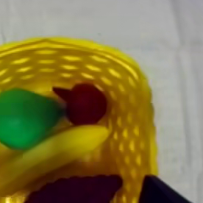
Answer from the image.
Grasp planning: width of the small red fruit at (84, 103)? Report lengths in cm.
4.4 centimetres
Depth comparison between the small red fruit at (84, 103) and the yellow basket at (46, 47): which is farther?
The small red fruit
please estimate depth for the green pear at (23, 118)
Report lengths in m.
0.279 metres
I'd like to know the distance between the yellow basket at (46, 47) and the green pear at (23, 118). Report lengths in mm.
73 millimetres
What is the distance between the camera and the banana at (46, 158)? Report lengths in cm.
29.8 centimetres
